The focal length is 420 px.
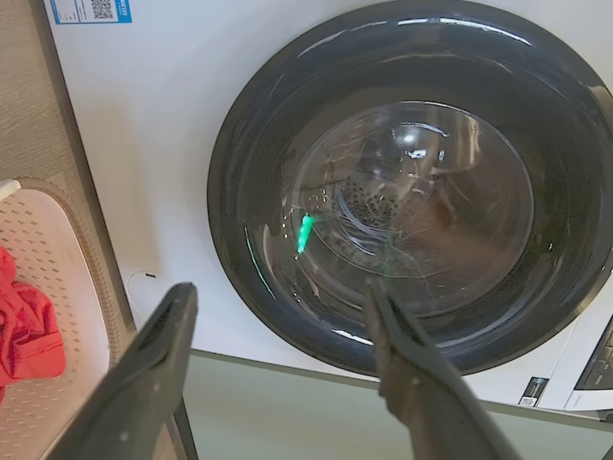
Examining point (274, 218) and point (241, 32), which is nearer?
point (241, 32)

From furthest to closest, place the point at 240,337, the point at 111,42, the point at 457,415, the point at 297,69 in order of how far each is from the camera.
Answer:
the point at 240,337
the point at 111,42
the point at 297,69
the point at 457,415

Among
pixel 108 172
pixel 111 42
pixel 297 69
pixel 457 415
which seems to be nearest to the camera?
pixel 457 415

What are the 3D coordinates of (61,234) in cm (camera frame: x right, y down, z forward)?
(-25.6, 0.5, 42.8)

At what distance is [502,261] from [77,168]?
0.599 meters

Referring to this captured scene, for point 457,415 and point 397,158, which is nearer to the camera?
point 457,415

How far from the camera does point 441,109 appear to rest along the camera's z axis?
447 mm

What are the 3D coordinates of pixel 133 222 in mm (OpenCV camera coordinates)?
(-260, -11, 623)

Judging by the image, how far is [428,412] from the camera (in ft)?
0.238

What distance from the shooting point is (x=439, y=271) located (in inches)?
21.82

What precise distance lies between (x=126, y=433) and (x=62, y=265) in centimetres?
45.0

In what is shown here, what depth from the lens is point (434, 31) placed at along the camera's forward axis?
1.256 ft

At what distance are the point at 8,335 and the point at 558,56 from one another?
59.9 centimetres

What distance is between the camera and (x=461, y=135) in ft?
1.511

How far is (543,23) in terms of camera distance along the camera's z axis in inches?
15.01

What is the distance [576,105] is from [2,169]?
24.37 inches

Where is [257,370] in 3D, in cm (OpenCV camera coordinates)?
(-8.8, 25.5, 75.2)

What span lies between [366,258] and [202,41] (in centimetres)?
33.6

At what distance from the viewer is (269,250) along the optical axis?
55.6 cm

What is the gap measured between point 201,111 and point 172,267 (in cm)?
26.0

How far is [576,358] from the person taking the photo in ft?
1.846

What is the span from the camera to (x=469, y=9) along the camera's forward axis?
14.71 inches
